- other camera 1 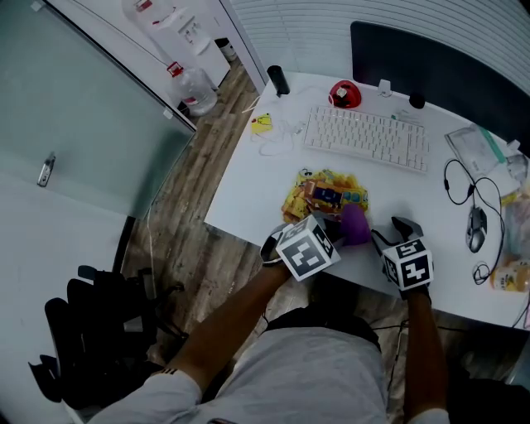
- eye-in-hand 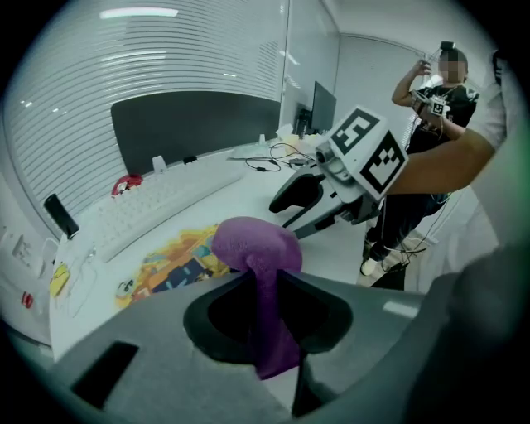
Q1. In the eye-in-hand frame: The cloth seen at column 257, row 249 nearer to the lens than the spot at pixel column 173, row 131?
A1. Yes.

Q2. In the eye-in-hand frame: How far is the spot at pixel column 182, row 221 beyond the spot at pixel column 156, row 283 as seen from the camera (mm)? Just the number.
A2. 86

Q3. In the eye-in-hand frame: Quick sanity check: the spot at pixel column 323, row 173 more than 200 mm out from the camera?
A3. No.

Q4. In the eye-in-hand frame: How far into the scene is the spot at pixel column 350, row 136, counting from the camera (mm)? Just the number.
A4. 109

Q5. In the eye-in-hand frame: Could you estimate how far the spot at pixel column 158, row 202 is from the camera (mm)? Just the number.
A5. 190

